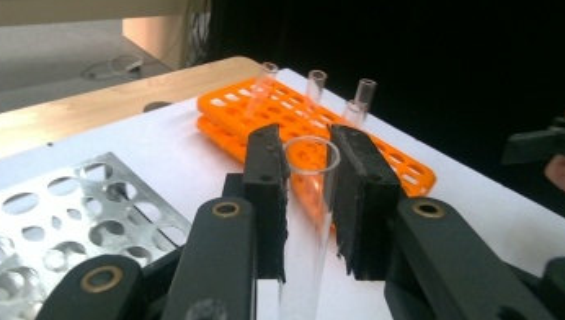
**At what distance from the camera does the perforated silver metal rack at column 23, row 240 appear?
[A] 0.373 m
[B] 0.177 m**
B

**At what distance from the camera does point column 59, row 183 appear?
[A] 0.305 m
[B] 0.151 m
[C] 0.215 m
[D] 0.434 m**
C

**At what distance from the camera does point column 165, row 80 appear?
[A] 0.796 m
[B] 0.526 m**
B

**At what distance from the camera does point column 224, row 4 appear?
[A] 2.046 m
[B] 0.895 m
[C] 1.353 m
[D] 0.592 m**
C

**At what distance from the camera does point column 40, row 219 appear?
[A] 0.343 m
[B] 0.188 m**
B

**At what distance from the camera does point column 87, row 44 appear?
[A] 1.066 m
[B] 1.955 m**
B

